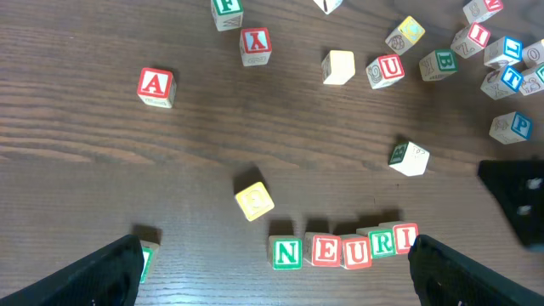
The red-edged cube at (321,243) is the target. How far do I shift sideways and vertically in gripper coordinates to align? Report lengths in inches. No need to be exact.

In the gripper's own frame, pointing the fingers straight at the red-edged cube at (321,243) calls for a shift of 2 in to the right and 5 in down.

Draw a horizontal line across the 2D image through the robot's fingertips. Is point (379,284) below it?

Yes.

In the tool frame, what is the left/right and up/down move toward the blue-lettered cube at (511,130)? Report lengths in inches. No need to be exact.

Aligning the claw with the blue-lettered cube at (511,130) in the tool frame takes 12 in to the right and 2 in down.

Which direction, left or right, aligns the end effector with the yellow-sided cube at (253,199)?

In the photo, the yellow-sided cube at (253,199) is found to the left of the gripper.

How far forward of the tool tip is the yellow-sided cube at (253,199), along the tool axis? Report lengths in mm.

The yellow-sided cube at (253,199) lies ahead of the gripper tips, along the gripper axis, by 159 mm.

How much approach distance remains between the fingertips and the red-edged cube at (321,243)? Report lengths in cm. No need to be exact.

In the pointing direction, the distance still to close between the jaws and the red-edged cube at (321,243) is 14 cm.

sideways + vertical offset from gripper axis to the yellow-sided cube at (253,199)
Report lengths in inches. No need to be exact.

To line the gripper up with the yellow-sided cube at (253,199) in its own frame, it should move 1 in to the left and 4 in down.

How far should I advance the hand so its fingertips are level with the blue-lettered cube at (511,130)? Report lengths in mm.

Ignoring sideways offset, the blue-lettered cube at (511,130) is ahead of the fingertips along the gripper's pointing direction by 263 mm.

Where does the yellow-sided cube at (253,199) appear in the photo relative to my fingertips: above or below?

In the photo, the yellow-sided cube at (253,199) is above the fingertips.

